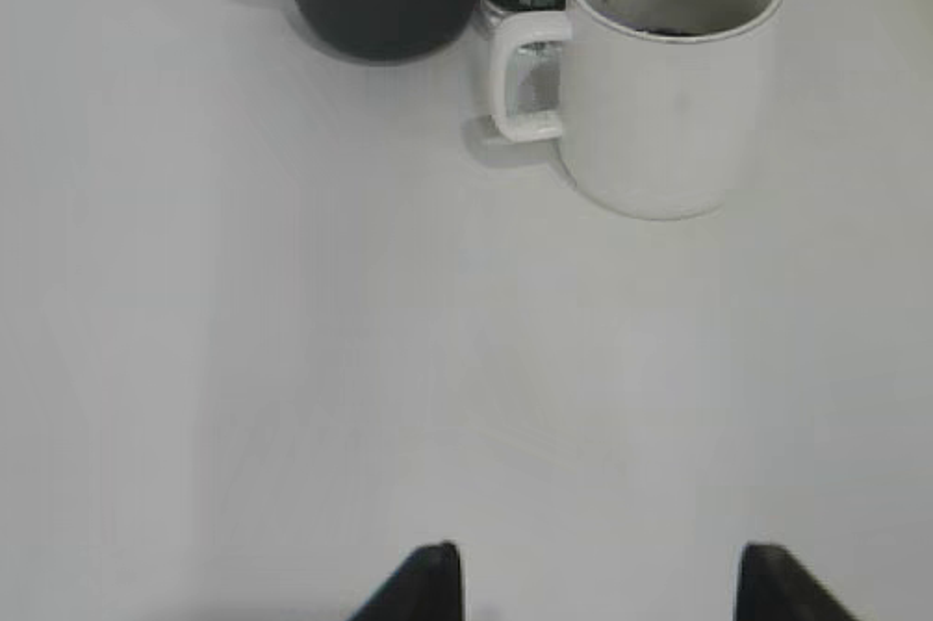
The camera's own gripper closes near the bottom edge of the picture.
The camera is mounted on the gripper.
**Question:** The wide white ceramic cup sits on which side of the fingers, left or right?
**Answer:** right

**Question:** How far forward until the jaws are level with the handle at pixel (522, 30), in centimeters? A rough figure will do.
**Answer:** 27 cm

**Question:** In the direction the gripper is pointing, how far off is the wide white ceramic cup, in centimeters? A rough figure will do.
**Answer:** 24 cm

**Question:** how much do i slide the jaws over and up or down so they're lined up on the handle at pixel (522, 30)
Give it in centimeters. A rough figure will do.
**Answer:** left by 2 cm, then up by 7 cm

